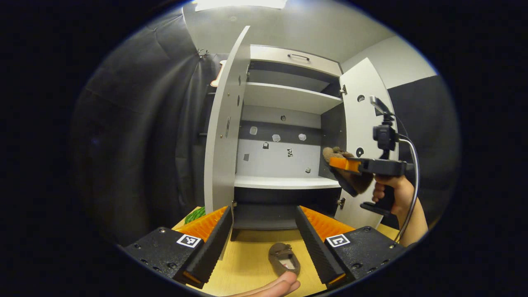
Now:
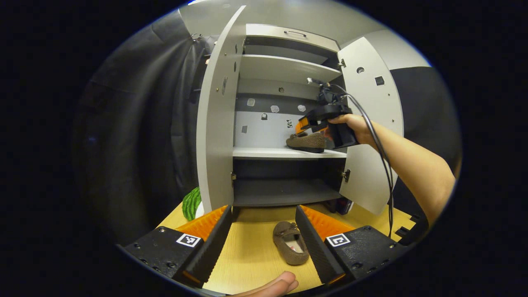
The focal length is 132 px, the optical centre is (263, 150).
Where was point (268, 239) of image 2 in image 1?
[264, 257]
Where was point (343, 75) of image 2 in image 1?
[344, 103]
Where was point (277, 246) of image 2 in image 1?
[272, 263]
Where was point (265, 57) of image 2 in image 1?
[268, 87]
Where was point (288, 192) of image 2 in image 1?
[285, 217]
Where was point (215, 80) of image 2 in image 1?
[220, 128]
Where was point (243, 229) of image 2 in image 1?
[241, 247]
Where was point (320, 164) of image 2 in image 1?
[318, 190]
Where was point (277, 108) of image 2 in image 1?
[278, 137]
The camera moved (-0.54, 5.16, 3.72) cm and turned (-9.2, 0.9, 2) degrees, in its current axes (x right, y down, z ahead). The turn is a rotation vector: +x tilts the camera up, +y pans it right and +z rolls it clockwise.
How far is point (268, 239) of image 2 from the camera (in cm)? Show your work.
In image 1: (264, 257)
Lens distortion: too large to triangulate
Depth by eye: about 35.6 cm
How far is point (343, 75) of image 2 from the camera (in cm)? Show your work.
In image 1: (344, 103)
Lens distortion: too large to triangulate
Depth by eye: about 43.9 cm
